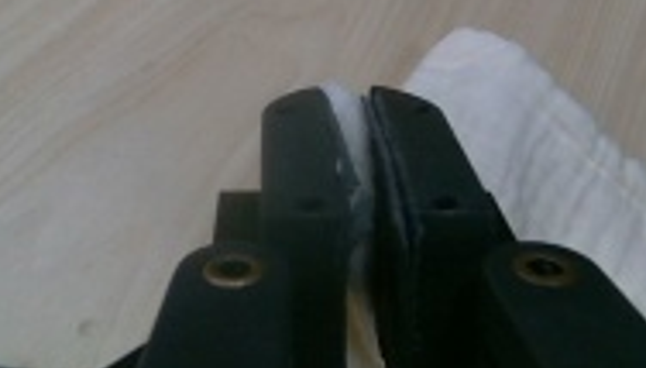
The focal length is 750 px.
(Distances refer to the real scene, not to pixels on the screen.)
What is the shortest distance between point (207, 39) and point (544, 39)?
129mm

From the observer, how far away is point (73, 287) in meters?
0.173

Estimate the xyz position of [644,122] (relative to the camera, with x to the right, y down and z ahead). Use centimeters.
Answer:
(11.4, -2.3, 27.3)

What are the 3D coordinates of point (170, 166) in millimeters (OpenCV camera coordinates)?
(-41, -5, 197)

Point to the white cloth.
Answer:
(596,190)

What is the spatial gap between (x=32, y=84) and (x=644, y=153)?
0.202 metres

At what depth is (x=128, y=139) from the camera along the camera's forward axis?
195 mm

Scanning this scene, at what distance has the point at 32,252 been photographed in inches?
6.82

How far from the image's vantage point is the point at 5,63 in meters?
0.192

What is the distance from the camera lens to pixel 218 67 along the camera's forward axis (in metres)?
0.217

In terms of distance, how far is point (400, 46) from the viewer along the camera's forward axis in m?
0.247

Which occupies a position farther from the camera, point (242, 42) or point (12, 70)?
point (242, 42)

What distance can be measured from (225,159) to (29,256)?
0.187ft

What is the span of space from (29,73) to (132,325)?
0.073 metres

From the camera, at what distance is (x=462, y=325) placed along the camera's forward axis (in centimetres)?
7.9

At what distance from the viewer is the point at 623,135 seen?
26.5cm
